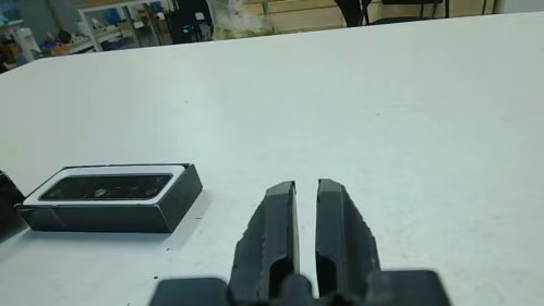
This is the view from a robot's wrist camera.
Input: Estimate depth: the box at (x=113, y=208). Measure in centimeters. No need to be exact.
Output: 20 cm
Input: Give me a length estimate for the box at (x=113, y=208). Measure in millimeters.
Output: 115 mm
